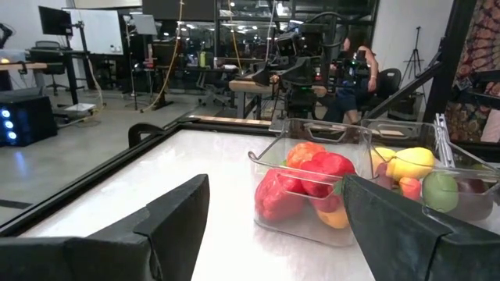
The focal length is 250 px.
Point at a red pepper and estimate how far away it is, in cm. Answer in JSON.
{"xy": [278, 204], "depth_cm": 33.6}
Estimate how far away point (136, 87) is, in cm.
471.5
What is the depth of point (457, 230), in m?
0.060
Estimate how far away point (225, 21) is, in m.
4.365
